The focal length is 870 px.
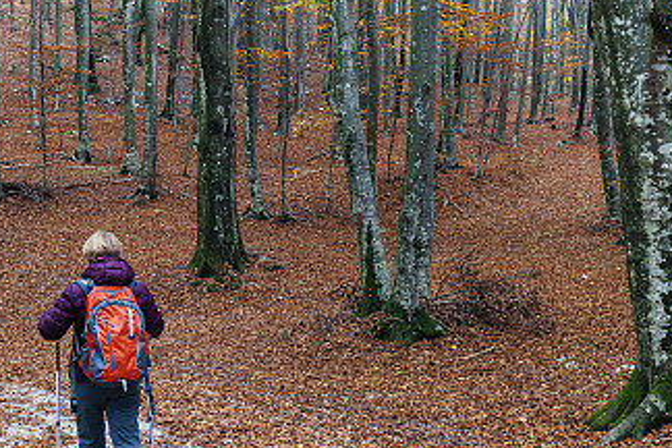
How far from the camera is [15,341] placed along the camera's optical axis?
1193 cm

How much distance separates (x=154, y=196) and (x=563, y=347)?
465 inches

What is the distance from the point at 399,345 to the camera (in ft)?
33.8

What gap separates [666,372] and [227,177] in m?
8.99

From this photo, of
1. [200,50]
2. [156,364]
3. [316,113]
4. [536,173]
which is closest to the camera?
[156,364]

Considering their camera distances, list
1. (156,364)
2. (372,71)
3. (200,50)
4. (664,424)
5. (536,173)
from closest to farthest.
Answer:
(664,424) → (156,364) → (200,50) → (372,71) → (536,173)

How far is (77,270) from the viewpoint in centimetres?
1509

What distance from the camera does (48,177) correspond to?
20.8 meters

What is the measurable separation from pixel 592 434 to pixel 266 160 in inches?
724

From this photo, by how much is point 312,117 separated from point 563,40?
44.9 feet

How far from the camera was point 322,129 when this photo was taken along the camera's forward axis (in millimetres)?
27685

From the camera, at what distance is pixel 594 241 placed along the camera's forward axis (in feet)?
57.7

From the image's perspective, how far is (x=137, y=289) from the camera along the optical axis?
18.1 ft

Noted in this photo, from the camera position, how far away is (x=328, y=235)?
18030 mm

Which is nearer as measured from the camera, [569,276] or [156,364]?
[156,364]

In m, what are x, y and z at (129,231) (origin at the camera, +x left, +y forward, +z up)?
(4.07, 17.35, -0.16)

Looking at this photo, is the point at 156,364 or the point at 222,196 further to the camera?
the point at 222,196

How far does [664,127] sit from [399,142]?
74.9 feet

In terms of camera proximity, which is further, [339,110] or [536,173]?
[536,173]

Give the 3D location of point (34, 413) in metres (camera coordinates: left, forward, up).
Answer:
(2.84, 8.26, -1.79)

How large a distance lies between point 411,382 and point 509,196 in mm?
13944

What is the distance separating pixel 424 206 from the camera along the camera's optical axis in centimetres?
1041

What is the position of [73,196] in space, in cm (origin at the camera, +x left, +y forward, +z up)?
(588, 1979, 62)
